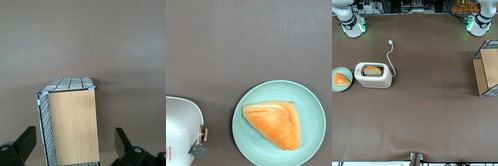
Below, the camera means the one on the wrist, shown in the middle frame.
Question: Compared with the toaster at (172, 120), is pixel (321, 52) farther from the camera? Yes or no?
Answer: yes

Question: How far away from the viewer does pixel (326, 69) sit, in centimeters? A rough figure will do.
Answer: approximately 60 cm

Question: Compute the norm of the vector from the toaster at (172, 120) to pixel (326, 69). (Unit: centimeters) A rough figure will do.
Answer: approximately 34 cm

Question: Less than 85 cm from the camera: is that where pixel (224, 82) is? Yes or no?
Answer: yes

